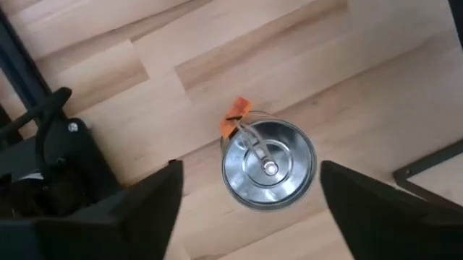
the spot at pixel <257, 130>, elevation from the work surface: 9 centimeters.
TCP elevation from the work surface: 16 centimeters.
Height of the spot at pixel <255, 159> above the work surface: 9 centimeters.
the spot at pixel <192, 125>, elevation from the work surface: 0 centimeters.
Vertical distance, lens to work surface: 27 centimeters.
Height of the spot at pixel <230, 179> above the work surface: 9 centimeters.
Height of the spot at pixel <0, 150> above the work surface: 3 centimeters.
